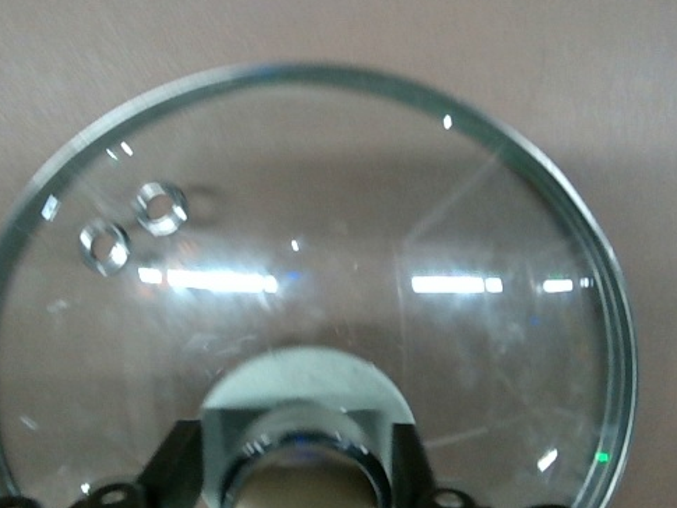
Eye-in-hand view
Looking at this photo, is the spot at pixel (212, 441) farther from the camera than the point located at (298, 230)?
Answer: No.
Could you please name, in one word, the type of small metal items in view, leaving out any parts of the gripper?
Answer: Rings
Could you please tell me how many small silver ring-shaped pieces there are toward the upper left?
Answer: There are two small silver ring-shaped pieces.
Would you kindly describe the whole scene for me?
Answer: A round, transparent disc with a greenish rim fills most of the view in front of a plain brownish surface, with bright reflections across it. Two small silver ring-shaped pieces appear toward the left. At the bottom edge there is a pale rounded part with dark pieces on either side, which seems to belong to the gripper.
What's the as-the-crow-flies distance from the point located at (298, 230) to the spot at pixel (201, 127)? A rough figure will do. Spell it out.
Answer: Forty-seven millimetres.
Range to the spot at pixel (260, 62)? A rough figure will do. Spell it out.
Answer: One hundred eighty-one millimetres.
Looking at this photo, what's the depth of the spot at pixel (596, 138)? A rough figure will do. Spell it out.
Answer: One hundred ninety-four millimetres.
